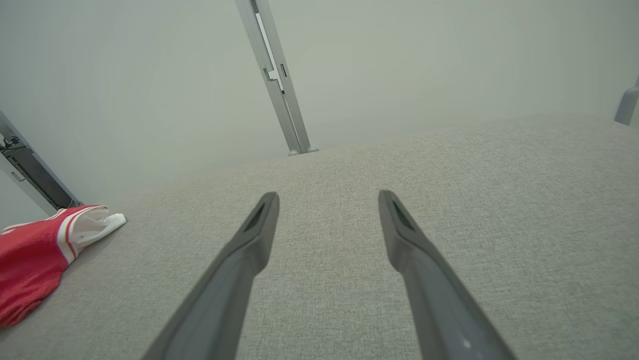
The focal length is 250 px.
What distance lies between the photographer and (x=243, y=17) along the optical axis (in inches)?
25.05

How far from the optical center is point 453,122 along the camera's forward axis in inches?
28.67

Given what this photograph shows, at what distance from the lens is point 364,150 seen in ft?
1.41

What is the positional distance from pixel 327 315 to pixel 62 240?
15.15 inches

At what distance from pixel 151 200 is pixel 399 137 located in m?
0.48

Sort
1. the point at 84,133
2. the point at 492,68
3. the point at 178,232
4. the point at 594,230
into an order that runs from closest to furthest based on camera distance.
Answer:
the point at 594,230 < the point at 178,232 < the point at 492,68 < the point at 84,133

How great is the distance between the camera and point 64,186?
3.272ft

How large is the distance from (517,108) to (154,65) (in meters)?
1.06

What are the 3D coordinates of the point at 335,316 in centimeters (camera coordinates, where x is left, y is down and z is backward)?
(-1.3, 11.0, -19.8)

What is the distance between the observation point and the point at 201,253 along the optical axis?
0.29m

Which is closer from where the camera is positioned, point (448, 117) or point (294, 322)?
point (294, 322)

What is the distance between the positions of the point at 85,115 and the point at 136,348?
37.53 inches

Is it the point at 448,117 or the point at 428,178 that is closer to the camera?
the point at 428,178

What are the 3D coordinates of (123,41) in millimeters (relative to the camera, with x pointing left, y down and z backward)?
(562, -394, -687)

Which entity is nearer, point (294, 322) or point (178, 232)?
point (294, 322)

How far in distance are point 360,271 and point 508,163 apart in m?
0.23

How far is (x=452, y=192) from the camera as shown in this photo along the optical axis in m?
0.28

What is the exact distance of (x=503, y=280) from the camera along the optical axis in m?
0.19

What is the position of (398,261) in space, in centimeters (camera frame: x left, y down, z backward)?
(-2.7, 2.9, -8.5)

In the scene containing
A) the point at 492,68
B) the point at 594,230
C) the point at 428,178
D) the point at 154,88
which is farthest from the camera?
the point at 154,88

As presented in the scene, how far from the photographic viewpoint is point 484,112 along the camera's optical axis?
70.5 cm

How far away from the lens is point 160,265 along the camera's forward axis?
0.979 ft

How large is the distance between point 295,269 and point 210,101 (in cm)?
69.1
